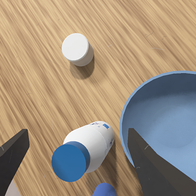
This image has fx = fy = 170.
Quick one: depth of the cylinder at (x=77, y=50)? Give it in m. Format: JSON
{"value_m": 0.237}
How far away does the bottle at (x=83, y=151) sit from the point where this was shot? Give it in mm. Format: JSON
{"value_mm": 135}
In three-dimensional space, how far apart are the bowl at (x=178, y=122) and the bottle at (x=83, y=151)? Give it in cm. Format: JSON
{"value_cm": 15.6}
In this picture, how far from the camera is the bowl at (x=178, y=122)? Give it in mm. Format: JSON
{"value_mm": 232}
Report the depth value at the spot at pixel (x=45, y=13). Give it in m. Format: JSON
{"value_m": 0.288}
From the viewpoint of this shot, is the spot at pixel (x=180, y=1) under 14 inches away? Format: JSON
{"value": true}
